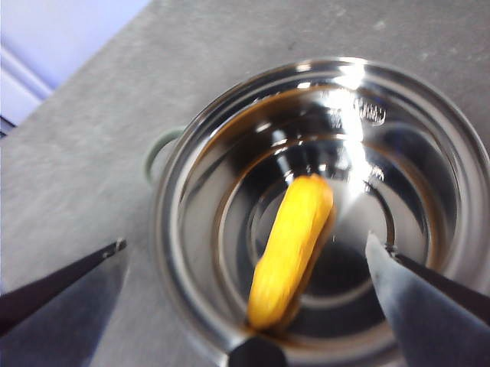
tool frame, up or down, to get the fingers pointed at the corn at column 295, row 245 down
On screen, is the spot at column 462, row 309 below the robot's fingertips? yes
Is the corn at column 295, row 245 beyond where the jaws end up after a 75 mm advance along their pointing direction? yes
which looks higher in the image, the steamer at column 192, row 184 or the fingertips the steamer at column 192, row 184
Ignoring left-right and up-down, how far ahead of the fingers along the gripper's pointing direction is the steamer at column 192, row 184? 16.2 cm
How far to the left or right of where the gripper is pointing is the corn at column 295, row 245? 3.6 cm to the right
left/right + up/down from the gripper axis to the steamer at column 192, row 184 5.0 cm to the left, 3.7 cm down
